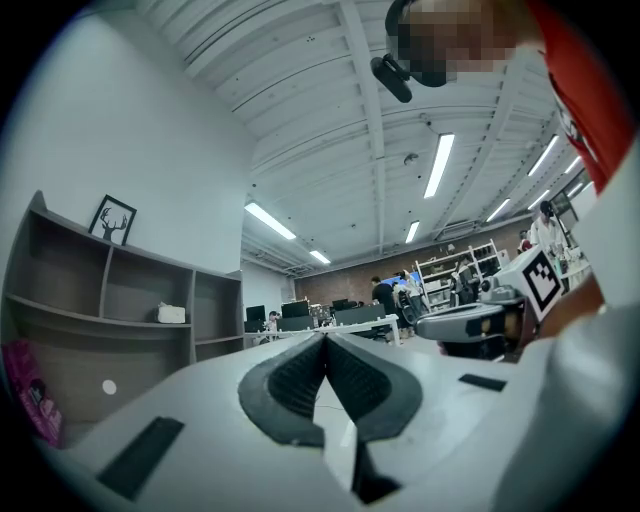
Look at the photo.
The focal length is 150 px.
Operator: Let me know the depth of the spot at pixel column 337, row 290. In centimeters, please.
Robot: 479.9
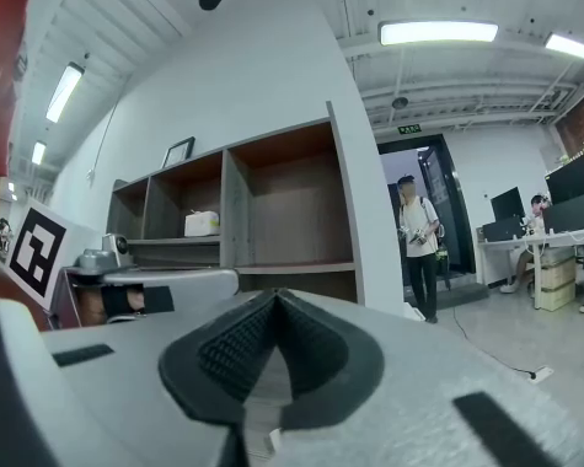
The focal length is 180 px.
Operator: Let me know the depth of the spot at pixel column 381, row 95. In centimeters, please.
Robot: 182.1
